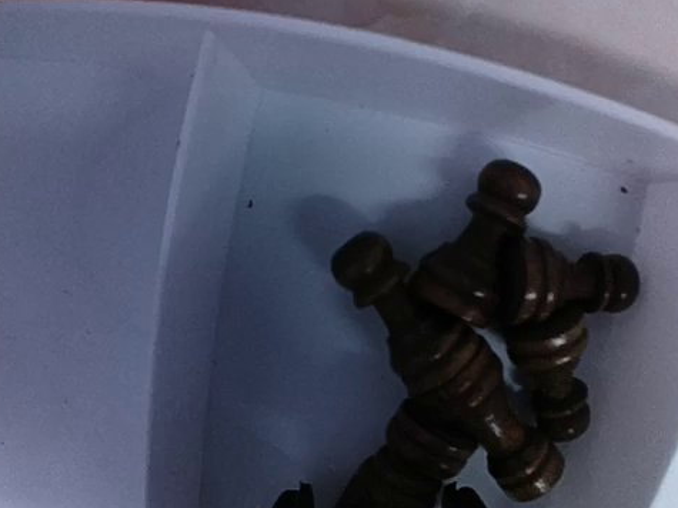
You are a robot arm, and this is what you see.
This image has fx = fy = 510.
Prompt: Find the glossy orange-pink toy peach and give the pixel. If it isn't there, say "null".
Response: null

Prompt: Camera-to-white tray at (x=56, y=288) range? Report lengths in mm. Digits only. If it isn't there, say "null".
Response: 94

Prompt: what depth is pixel (x=501, y=360) at
Report lengths in mm. Digits only.
Response: 89

Prompt: depth from camera for pixel (x=293, y=74)
Report lengths in mm. Digits only.
Response: 73

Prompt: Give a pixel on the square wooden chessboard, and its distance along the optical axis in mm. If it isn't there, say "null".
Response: null

